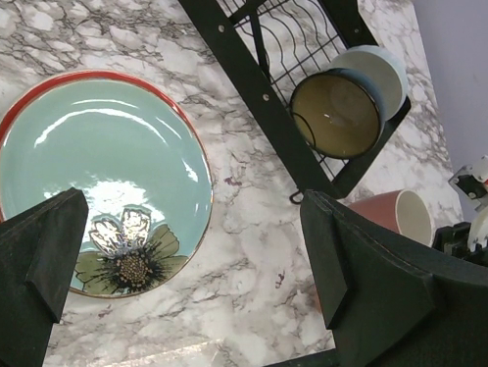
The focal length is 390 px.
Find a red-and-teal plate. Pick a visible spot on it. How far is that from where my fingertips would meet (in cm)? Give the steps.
Where the fingertips would meet: pixel (192, 200), depth: about 14.9 cm
Red-and-teal plate: pixel (89, 157), depth: about 35.2 cm
Forward = object depth - fingertip depth = 35.2 - 14.9 = 20.3 cm
Right of the fingertips: about -10.4 cm
Down from the fingertips: about -1.4 cm
Total distance = sqrt(forward^2 + right^2 + down^2) = sqrt(20.3^2 + (-10.4)^2 + (-1.4)^2) = 22.9 cm
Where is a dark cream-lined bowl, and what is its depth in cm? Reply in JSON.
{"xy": [339, 113], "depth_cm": 52.3}
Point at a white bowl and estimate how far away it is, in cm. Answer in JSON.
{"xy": [378, 69], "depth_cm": 51.9}
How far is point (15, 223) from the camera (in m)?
0.105
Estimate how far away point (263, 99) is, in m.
0.456
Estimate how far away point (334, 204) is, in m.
0.124
